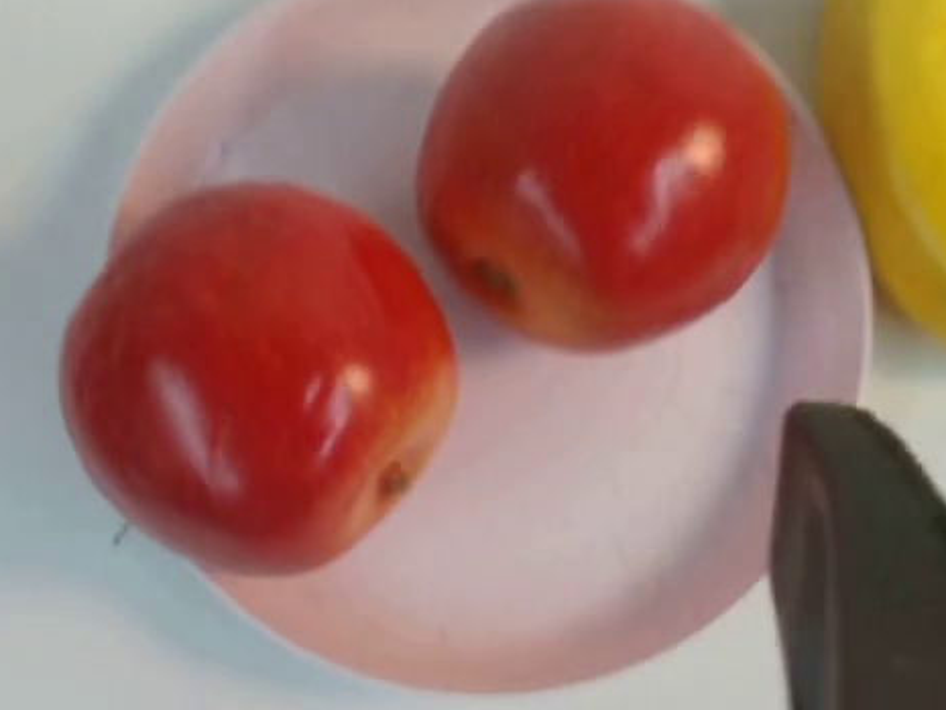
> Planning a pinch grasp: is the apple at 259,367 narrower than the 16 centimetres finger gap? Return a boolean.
true
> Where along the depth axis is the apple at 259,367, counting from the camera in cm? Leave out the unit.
22.8
